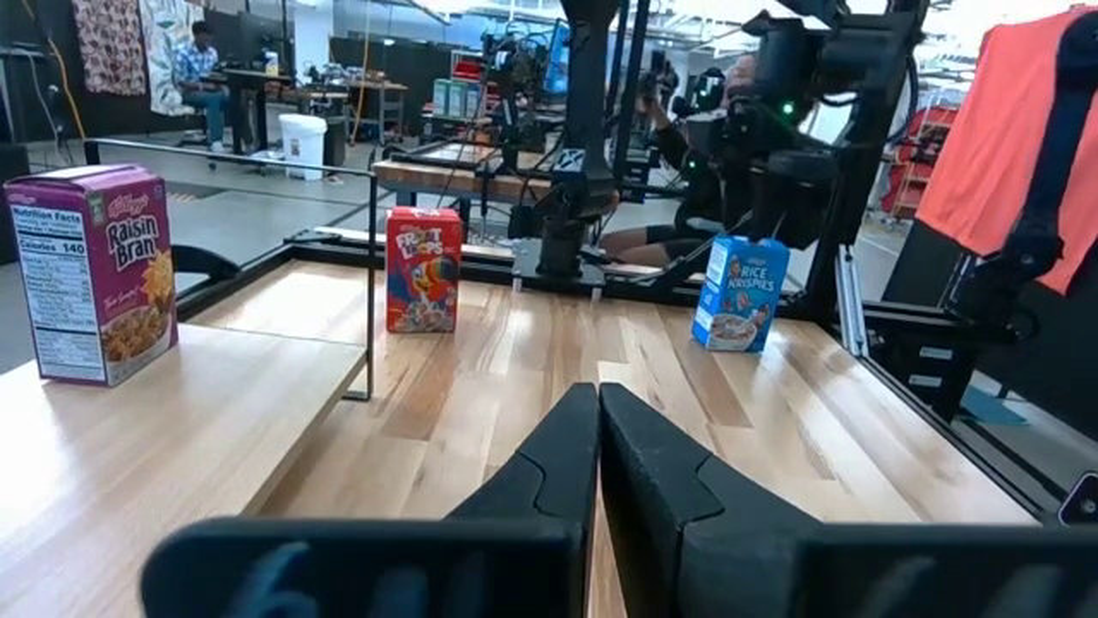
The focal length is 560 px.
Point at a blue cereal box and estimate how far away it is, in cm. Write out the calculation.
Location: (745, 273)
Opposite edges: (727, 349), (753, 242)
Span in the image = √((753 - 727)² + (349 - 242)²) = 110 px
True span ≈ 12.3 cm
Distance = focal length · true span / span in the image = 560 · 12.3 / 110 = 62.6 cm
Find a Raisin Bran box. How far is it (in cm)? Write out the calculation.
Location: (90, 212)
Opposite edges: (80, 166), (121, 382)
Span in the image = √((121 - 80)² + (382 - 166)²) = 220 px
True span ≈ 13.2 cm
Distance = focal length · true span / span in the image = 560 · 13.2 / 220 = 33.6 cm
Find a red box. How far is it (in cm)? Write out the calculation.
Location: (421, 230)
Opposite edges: (423, 210), (423, 332)
Span in the image = 332 - 210 = 122 px
True span ≈ 12.8 cm
Distance = focal length · true span / span in the image = 560 · 12.8 / 122 = 58.8 cm
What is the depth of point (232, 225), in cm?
349.9
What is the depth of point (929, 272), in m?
3.284
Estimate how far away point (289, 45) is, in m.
4.483
